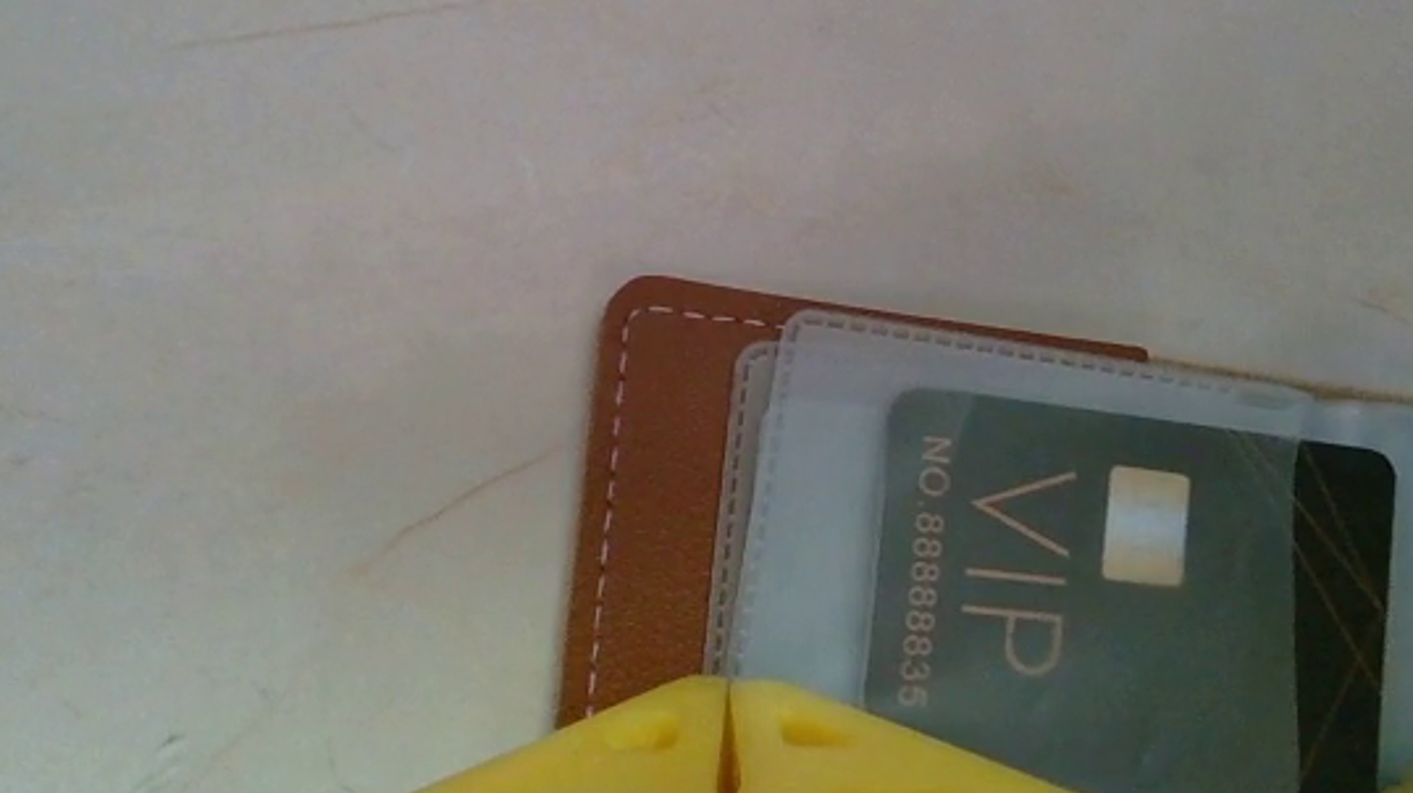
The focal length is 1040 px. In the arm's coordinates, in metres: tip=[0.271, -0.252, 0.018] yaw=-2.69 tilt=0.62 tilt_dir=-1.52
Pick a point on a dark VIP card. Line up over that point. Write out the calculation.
Dark VIP card: pixel (1083, 623)
Going straight down, the gripper lands at: (716, 719)
Gap right in the image ≈ 0.035 m
Gap up in the image ≈ 0.008 m
Image right, in the arm's axes = (cos(yaw), sin(yaw)) = (cos(-2.69), sin(-2.69)) = (-0.900, -0.436)
Image up, in the arm's axes = (-sin(yaw), cos(yaw)) = (0.436, -0.900)
Move = gap right × image right + gap up × image up = 0.035 × (-0.900, -0.436) + 0.008 × (0.436, -0.900) = (-0.028, -0.022) m
Target = tip + move = (0.271, -0.252) + (-0.028, -0.022) = (0.243, -0.274) m
Distance to move = √((-0.028)² + (-0.022)²) = 0.036 m
Lined up to begin with (within 0.02 m)? 0.036 ≥ 0.02, so no
